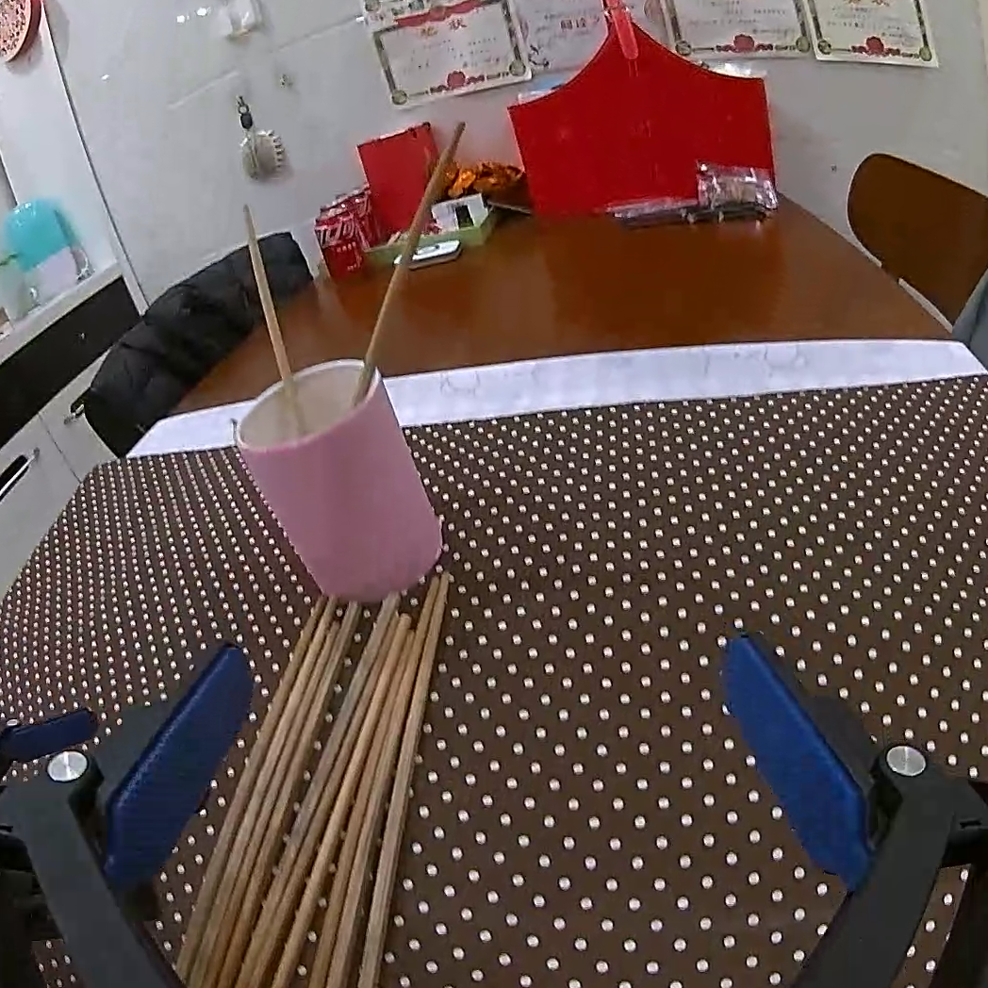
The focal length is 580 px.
Cropping away the half of the image without the pink cup, which half would be kept, left or right?
Left

After the wrist spins the camera 180 degrees about its viewing axis, where does the pink cup appear, left or right?
Right

